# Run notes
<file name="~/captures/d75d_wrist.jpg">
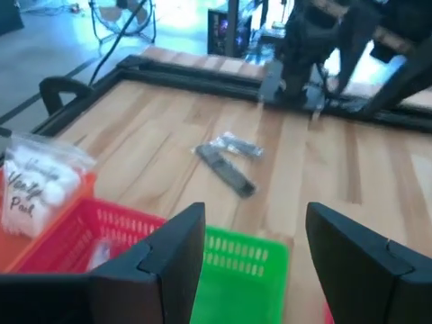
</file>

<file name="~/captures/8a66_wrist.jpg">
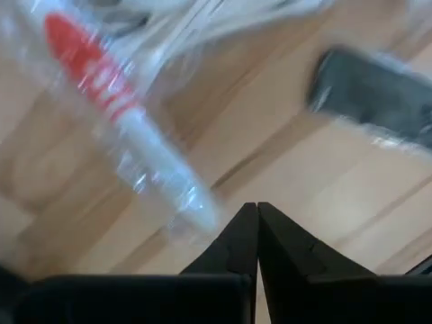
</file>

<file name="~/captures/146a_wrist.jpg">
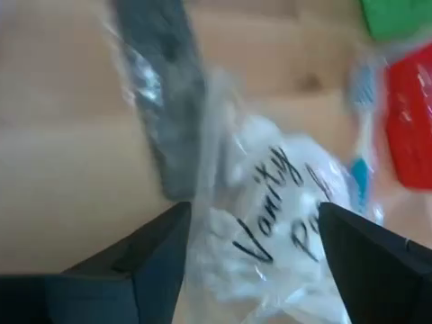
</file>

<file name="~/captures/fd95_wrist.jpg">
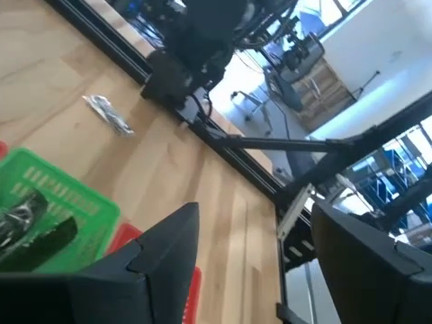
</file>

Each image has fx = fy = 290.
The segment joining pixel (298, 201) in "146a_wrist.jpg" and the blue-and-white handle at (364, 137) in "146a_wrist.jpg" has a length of 92 mm.
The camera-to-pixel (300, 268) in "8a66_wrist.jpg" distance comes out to 59 mm.
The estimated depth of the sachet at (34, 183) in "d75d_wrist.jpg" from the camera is 320 mm.
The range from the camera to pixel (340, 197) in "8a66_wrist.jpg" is 154 mm.
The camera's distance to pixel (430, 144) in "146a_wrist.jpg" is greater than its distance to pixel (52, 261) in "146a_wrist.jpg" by 94 mm.
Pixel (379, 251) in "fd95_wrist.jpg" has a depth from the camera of 65 mm.
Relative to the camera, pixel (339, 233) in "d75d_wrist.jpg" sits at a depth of 78 mm.
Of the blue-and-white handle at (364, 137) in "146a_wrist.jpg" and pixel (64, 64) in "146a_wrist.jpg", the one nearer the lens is pixel (64, 64) in "146a_wrist.jpg".
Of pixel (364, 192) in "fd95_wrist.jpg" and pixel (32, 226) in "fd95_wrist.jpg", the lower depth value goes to pixel (32, 226) in "fd95_wrist.jpg".
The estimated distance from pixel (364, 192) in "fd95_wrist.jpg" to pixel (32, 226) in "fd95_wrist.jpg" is 4265 mm.
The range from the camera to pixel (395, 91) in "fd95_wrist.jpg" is 3972 mm.
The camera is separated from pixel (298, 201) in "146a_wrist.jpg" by 137 mm.
